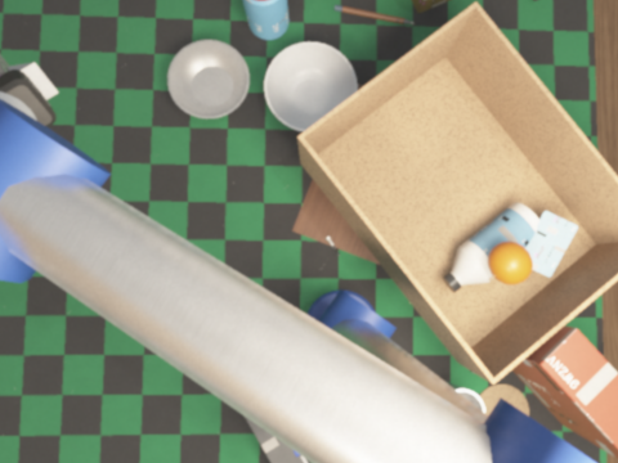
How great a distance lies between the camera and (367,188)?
85.8 centimetres

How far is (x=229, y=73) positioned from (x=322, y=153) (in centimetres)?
19.5

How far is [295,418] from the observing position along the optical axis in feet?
0.894

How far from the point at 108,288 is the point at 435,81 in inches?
27.56

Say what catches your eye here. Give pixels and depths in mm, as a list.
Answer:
- card [550, 242]: 782 mm
- bowl [207, 79]: 873 mm

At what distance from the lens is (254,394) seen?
281mm

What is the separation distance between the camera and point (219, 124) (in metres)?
0.872

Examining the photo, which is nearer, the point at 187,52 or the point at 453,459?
the point at 453,459

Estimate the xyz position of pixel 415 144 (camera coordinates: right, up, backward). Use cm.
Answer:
(17.1, 14.0, -86.3)

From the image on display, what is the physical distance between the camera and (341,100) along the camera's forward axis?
0.857 meters

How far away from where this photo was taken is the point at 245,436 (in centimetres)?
83.4

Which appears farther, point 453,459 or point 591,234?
point 591,234

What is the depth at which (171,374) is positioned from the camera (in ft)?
2.763

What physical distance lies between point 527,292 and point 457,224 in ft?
0.507

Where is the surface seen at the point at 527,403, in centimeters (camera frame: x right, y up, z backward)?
(34.1, -26.9, -82.8)

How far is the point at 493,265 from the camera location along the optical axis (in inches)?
29.04

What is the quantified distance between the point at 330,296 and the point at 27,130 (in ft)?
1.771
